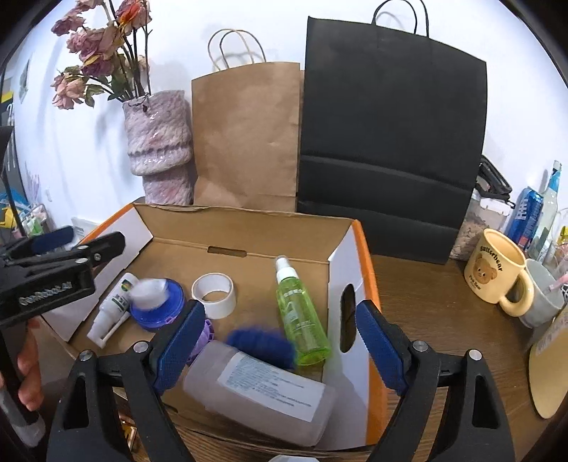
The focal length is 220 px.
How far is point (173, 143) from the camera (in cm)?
31.4
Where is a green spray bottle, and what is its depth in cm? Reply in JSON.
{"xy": [302, 326], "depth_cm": 16.7}
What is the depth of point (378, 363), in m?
0.08
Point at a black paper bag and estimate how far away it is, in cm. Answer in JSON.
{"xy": [393, 116], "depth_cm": 20.2}
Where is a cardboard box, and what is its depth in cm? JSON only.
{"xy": [192, 242], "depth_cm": 30.0}
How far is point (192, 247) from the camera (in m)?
0.30
